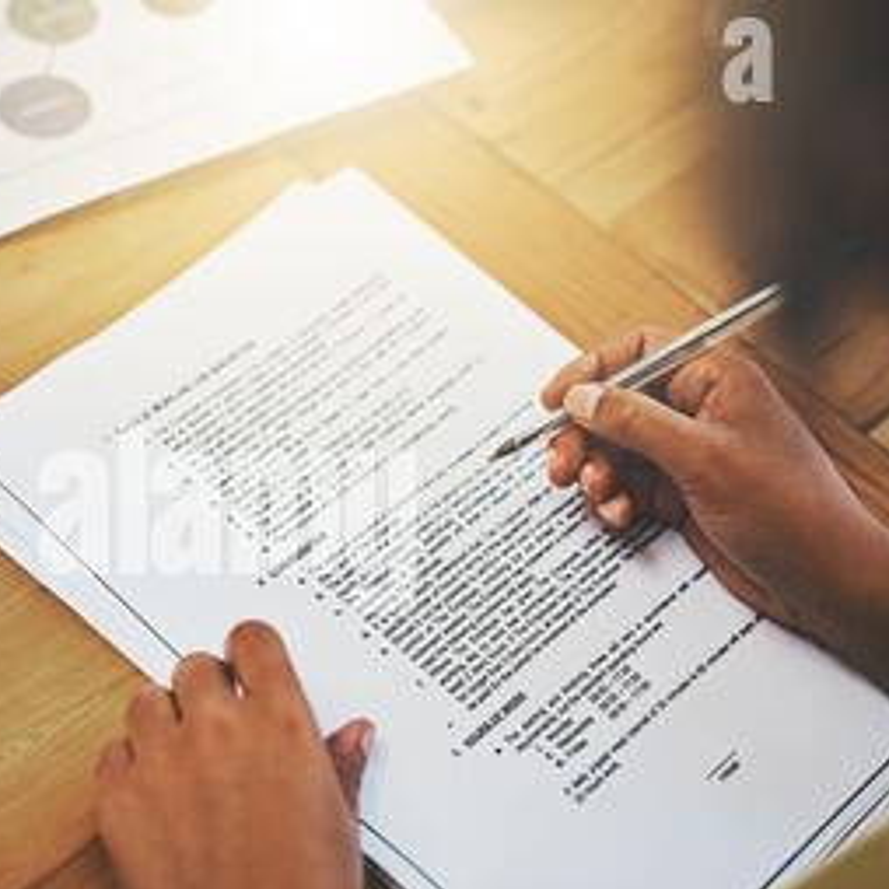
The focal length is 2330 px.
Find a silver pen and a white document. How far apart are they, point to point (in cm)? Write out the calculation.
Silver pen: pixel (663, 362), depth ~ 77.4 cm
White document: pixel (439, 600), depth ~ 74.0 cm
Offset across the image ~ 11.1 cm
Depth offset = 77.4 - 74.0 = 3.4 cm
Distance = sqrt(offset across the image**2 + depth offset**2) = sqrt(11.1**2 + 3.4**2) = 11.6 cm
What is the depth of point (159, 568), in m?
0.744
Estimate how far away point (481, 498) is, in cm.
76.2
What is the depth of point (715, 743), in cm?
72.2
